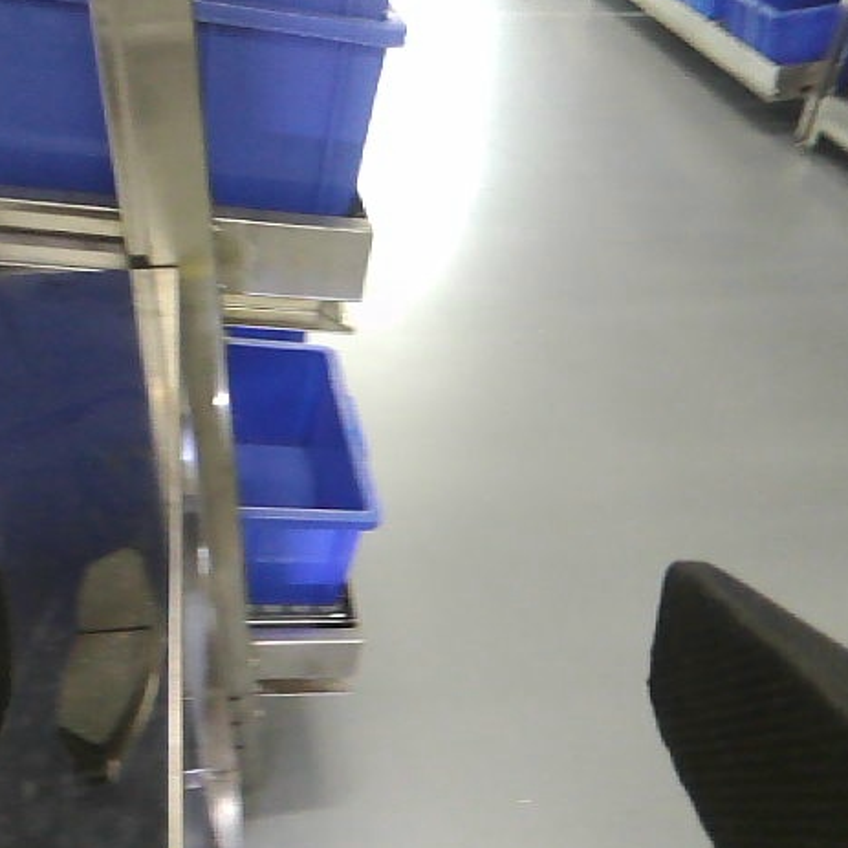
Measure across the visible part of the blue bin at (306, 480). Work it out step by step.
Actual size: about 37.3 cm
Opposite edges: (295, 345), (317, 606)
Size in pixels = sqrt((317 - 295)^2 + (606 - 345)^2) = 262 px
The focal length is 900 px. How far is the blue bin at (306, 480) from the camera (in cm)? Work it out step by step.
Depth = focal length * actual size / size in pixels = 900 * 37.3 / 262 = 128.1 cm
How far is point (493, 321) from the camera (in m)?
2.070
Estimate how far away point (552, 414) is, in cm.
181.3
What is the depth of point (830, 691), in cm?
8.4
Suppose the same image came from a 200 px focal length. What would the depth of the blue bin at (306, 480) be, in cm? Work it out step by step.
Depth = focal length * actual size / size in pixels = 200 * 37.3 / 262 = 28.5 cm
